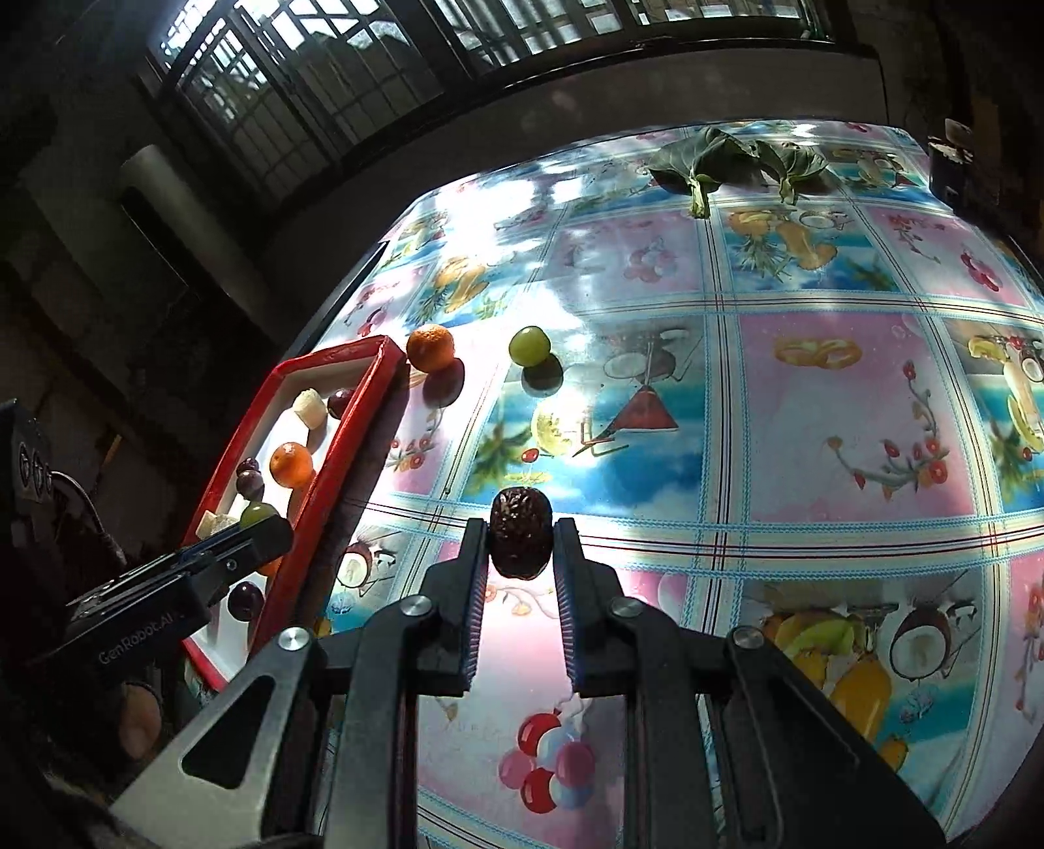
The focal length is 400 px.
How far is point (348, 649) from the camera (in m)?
0.070
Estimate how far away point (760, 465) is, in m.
0.153
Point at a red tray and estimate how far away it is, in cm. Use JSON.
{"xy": [269, 402], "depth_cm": 38.7}
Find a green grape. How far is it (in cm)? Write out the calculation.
Location: (530, 346)
Edge pixels: (511, 359), (546, 335)
Span in the image = √((546 − 511)² + (359 − 335)²) = 42 px
Actual span ≈ 2.5 cm
Distance from the camera = focal length × actual span ÷ span in the image = 400 × 2.5 ÷ 42 = 23.8 cm
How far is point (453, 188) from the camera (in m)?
0.560
